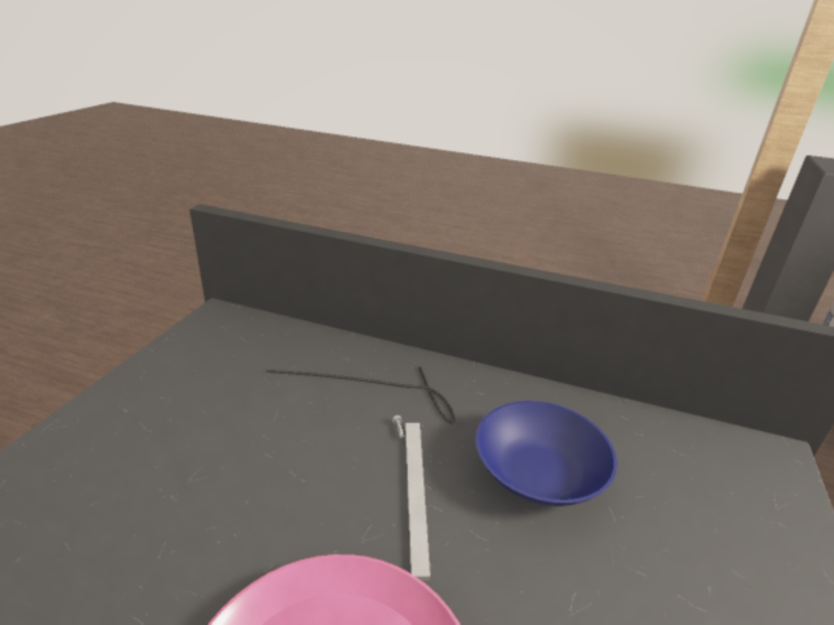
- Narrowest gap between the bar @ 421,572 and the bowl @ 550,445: 5.4 centimeters
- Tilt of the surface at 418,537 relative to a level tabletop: 0 degrees
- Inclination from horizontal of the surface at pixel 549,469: 0 degrees
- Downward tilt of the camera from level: 31 degrees
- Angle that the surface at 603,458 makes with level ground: 58 degrees
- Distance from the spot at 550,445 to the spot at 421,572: 18.8 centimeters
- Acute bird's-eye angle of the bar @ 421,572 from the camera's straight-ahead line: 4 degrees
